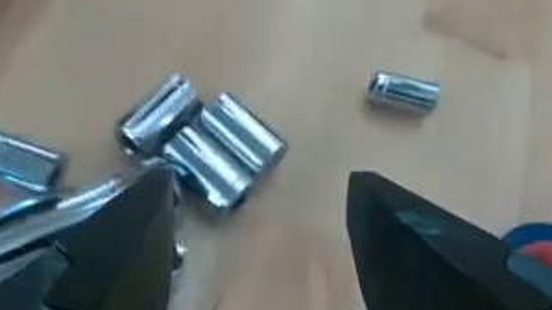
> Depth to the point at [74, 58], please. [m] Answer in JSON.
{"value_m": 0.20}
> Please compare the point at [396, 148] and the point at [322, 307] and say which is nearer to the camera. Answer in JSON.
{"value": "point at [322, 307]"}
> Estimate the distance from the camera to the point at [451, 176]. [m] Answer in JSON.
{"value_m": 0.20}
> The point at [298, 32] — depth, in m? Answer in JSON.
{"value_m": 0.22}
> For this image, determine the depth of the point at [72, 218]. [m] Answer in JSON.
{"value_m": 0.16}
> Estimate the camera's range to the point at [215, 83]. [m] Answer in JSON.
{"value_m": 0.20}
